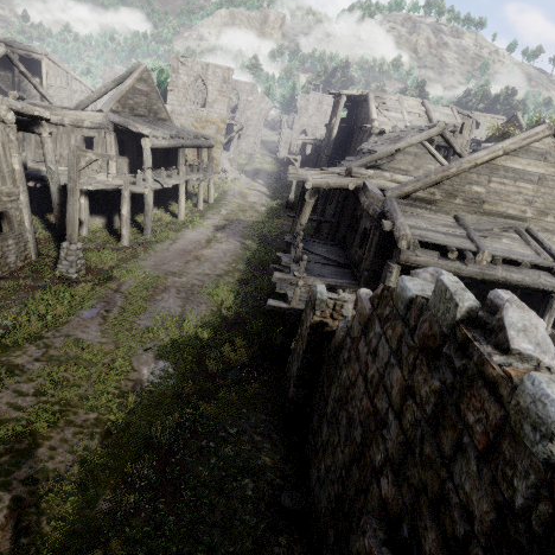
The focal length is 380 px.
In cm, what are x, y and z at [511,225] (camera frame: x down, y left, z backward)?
(-162, -721, -1165)

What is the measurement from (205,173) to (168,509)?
24.4m

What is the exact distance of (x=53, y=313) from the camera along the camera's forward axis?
11.2 metres

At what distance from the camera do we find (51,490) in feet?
21.5

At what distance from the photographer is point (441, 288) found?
3.57 meters

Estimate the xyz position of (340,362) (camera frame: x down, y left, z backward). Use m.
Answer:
(1.39, -1.06, -6.48)

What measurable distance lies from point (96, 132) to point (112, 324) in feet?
41.4

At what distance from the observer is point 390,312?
4.75 metres

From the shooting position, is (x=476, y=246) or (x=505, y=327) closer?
(x=505, y=327)

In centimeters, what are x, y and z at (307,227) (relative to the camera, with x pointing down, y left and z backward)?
(-397, -232, -2909)

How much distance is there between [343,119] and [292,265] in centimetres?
2921

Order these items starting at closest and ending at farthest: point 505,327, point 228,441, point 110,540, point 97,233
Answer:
point 505,327, point 110,540, point 228,441, point 97,233

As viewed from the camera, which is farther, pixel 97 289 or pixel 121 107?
pixel 121 107

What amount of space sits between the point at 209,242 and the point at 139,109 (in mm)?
9527

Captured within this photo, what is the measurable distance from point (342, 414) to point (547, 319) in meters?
8.08

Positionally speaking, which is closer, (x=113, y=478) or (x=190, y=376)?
(x=113, y=478)

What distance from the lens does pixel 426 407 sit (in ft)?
11.7

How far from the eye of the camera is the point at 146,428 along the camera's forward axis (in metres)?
8.17

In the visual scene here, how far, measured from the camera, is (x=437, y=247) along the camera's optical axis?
493 inches

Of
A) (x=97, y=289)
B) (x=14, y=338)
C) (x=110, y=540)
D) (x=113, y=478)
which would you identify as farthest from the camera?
(x=97, y=289)

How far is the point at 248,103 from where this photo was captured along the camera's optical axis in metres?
58.9

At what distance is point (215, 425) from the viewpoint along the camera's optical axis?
8.81 metres

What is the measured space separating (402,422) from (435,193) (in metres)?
10.0
